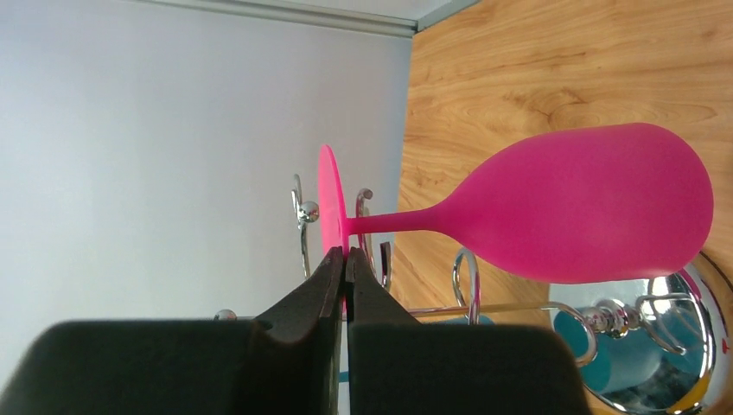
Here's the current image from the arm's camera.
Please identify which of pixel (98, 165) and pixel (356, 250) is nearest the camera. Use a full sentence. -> For pixel (98, 165) versus pixel (356, 250), closer to the camera is pixel (356, 250).
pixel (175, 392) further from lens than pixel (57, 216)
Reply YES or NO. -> NO.
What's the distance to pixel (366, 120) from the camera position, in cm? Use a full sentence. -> From where the picture was taken, pixel (366, 120) is about 81.6 centimetres away.
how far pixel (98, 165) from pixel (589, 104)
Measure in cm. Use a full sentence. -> The vector from pixel (98, 165) to pixel (589, 104) has a length of 80.5 centimetres.
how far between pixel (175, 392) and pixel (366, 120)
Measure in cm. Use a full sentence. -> The distance of pixel (175, 392) from pixel (366, 120) is about 81.2 centimetres.
